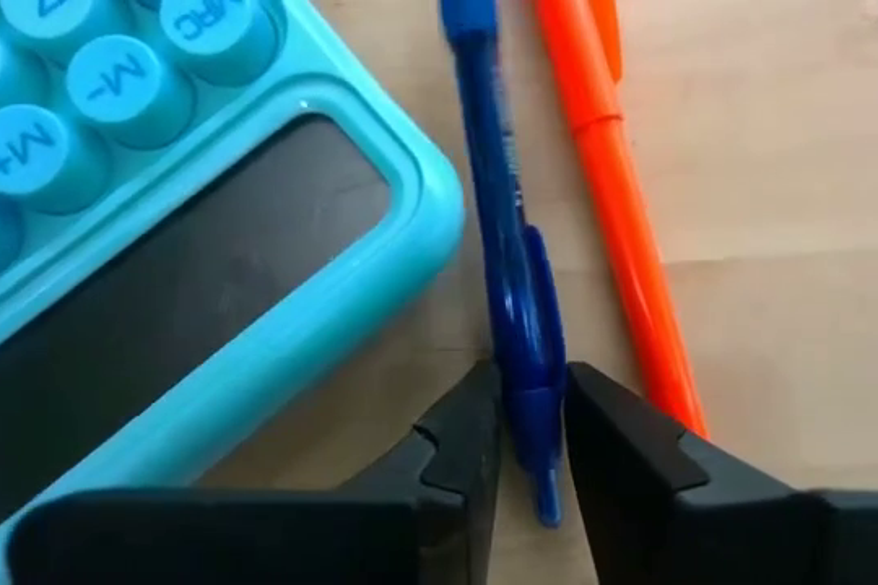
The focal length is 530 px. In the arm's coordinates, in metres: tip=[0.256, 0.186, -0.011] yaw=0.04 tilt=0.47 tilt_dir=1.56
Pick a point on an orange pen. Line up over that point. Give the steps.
Orange pen: pixel (620, 229)
Spot straight below the gripper: (541, 388)
Offset right in the picture ≈ 0.017 m
Offset up in the picture ≈ 0.033 m
Picture right, in the arm's axes = (cos(yaw), sin(yaw)) = (cos(0.04), sin(0.04)) = (0.999, 0.040)
Picture up, in the arm's axes = (-sin(yaw), cos(yaw)) = (-0.040, 0.999)
Move = offset right × picture right + offset up × picture up = 0.017 × (0.999, 0.040) + 0.033 × (-0.040, 0.999) = (0.016, 0.034) m
Goal = tip + move = (0.256, 0.186) + (0.016, 0.034) = (0.272, 0.220) m
Distance to move = √(0.016² + 0.034²) = 0.038 m
Lined up before moving (within 0.02 m)? 0.038 ≥ 0.02, so no
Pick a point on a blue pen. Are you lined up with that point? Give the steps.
Blue pen: pixel (506, 262)
Spot straight below the gripper: (541, 388)
Offset right in the picture ≈ -0.008 m
Offset up in the picture ≈ 0.024 m
Picture right, in the arm's axes = (cos(yaw), sin(yaw)) = (cos(0.04), sin(0.04)) = (0.999, 0.040)
Picture up, in the arm's axes = (-sin(yaw), cos(yaw)) = (-0.040, 0.999)
Move = offset right × picture right + offset up × picture up = -0.008 × (0.999, 0.040) + 0.024 × (-0.040, 0.999) = (-0.009, 0.024) m
Goal = tip + move = (0.256, 0.186) + (-0.009, 0.024) = (0.247, 0.210) m
Distance to move = √((-0.009)² + 0.024²) = 0.026 m
Lined up (within 0.02 m)? 0.026 ≥ 0.02, so no
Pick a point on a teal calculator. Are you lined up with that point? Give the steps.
Teal calculator: pixel (166, 244)
Spot straight below the gripper: (541, 388)
Offset right in the picture ≈ -0.067 m
Offset up in the picture ≈ 0.026 m
Picture right, in the arm's axes = (cos(yaw), sin(yaw)) = (cos(0.04), sin(0.04)) = (0.999, 0.040)
Picture up, in the arm's axes = (-sin(yaw), cos(yaw)) = (-0.040, 0.999)
Move = offset right × picture right + offset up × picture up = -0.067 × (0.999, 0.040) + 0.026 × (-0.040, 0.999) = (-0.068, 0.023) m
Goal = tip + move = (0.256, 0.186) + (-0.068, 0.023) = (0.188, 0.209) m
Distance to move = √((-0.068)² + 0.023²) = 0.072 m
Lined up (within 0.02 m)? 0.072 ≥ 0.02, so no
